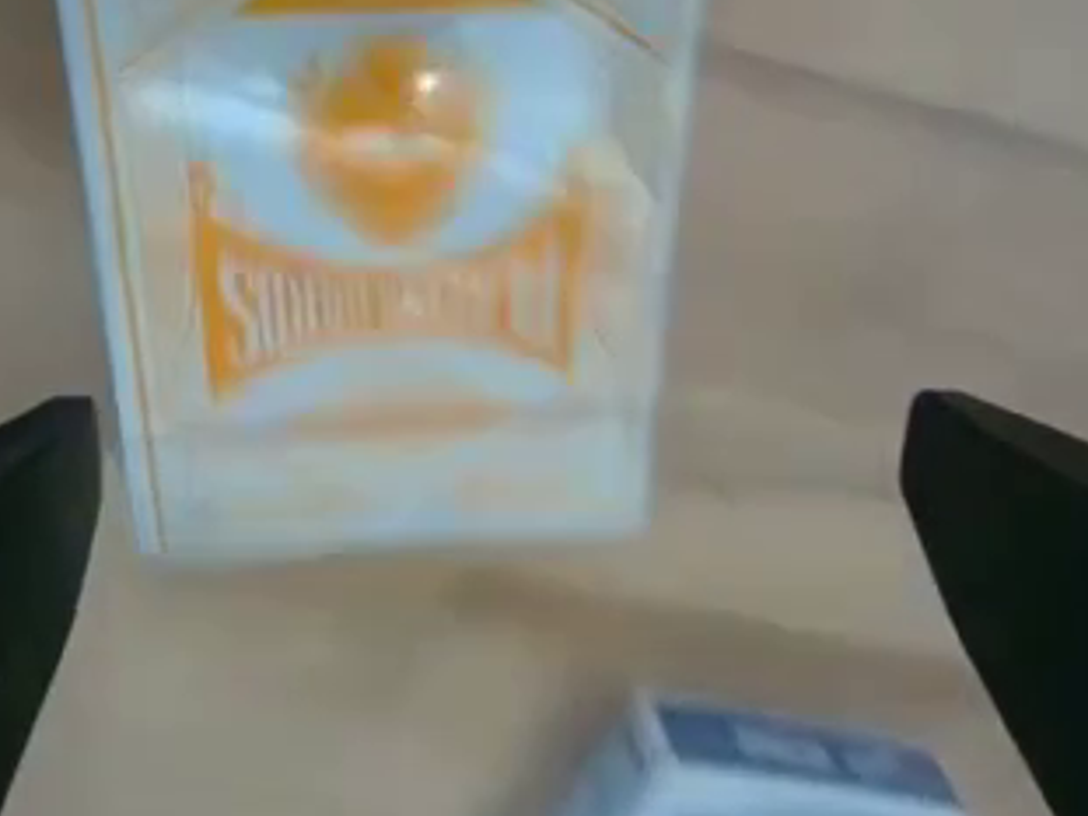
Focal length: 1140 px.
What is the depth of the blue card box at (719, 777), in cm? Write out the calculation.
Actual span ≈ 6.9 cm
Edge pixels: (568, 777), (946, 777)
Span in the image = 946 - 568 = 378 px
Depth = focal length * actual span / span in the image = 1140 * 6.9 / 378 = 20.8 cm
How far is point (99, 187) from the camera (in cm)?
12.3
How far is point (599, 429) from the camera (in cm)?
14.4
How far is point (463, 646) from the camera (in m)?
0.194
